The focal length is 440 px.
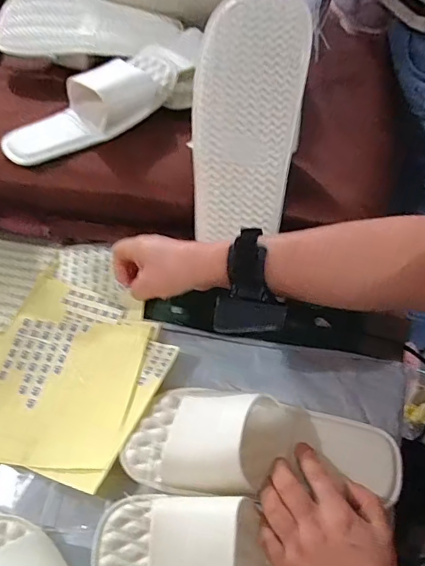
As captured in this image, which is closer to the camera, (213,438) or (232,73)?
(213,438)

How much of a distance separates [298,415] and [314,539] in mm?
127

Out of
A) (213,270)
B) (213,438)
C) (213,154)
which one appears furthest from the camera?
(213,154)

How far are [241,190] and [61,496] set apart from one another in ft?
1.166

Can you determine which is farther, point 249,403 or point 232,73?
point 232,73

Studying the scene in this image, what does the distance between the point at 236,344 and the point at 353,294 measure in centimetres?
15.0

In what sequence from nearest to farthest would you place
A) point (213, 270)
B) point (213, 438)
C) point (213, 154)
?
1. point (213, 438)
2. point (213, 270)
3. point (213, 154)

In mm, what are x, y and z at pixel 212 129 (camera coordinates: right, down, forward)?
(2, -156, 483)

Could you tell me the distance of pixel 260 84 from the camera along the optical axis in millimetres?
471

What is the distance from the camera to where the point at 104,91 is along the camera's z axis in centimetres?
56.8

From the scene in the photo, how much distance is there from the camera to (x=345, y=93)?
0.616 meters

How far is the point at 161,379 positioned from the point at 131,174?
250 mm

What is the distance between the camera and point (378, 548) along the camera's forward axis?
31.1 centimetres

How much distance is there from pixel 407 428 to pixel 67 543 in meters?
0.703

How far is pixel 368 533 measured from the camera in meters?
0.319

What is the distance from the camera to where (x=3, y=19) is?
0.715m

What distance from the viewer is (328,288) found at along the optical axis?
0.412m

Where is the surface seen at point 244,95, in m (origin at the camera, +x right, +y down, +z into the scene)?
(0.034, -0.186, 0.474)

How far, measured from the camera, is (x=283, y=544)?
32.2cm

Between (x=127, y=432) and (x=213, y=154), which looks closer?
(x=127, y=432)

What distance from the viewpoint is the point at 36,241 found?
0.627 meters

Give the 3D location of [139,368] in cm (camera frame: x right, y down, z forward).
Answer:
(-7.9, 9.4, 48.1)

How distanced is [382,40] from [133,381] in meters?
0.585
